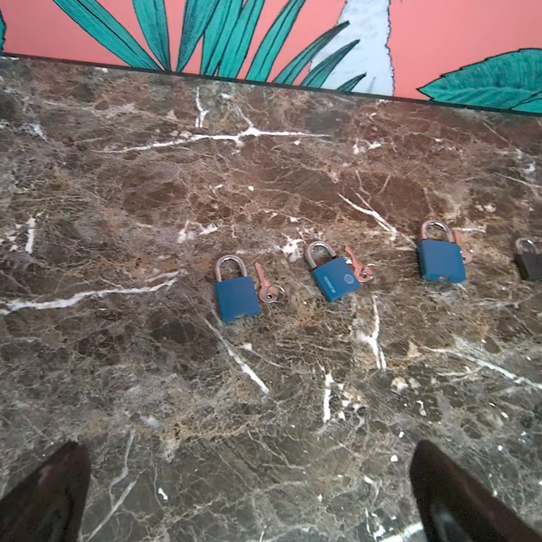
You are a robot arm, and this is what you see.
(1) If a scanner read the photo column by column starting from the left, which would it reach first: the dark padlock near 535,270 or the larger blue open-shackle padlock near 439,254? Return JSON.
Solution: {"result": "the larger blue open-shackle padlock"}
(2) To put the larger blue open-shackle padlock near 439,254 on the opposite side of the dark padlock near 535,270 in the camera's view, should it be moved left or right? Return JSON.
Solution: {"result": "right"}
